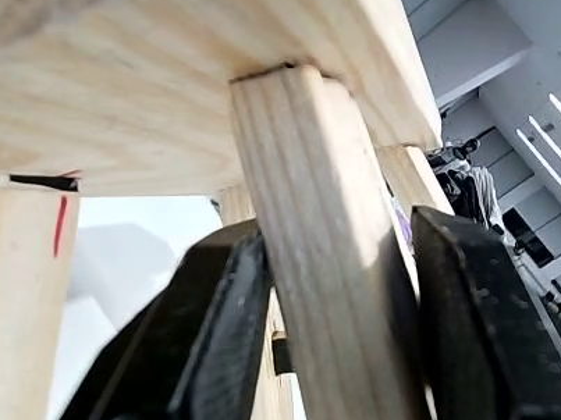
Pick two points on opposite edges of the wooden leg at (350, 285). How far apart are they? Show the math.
Actual span ≈ 2.5 cm
Endpoints: (282, 303), (405, 272)
Span in pixels = √((405 - 282)² + (303 - 272)²) = 127 px
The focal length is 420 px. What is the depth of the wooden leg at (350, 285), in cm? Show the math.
Distance from the camera = focal length · actual span / span in pixels = 420 · 2.5 / 127 = 8.3 cm
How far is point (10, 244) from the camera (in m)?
0.13
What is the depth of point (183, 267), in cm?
7.1
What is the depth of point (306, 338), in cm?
8.0
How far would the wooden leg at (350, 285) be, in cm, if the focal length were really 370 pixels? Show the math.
Distance from the camera = focal length · actual span / span in pixels = 370 · 2.5 / 127 = 7.3 cm
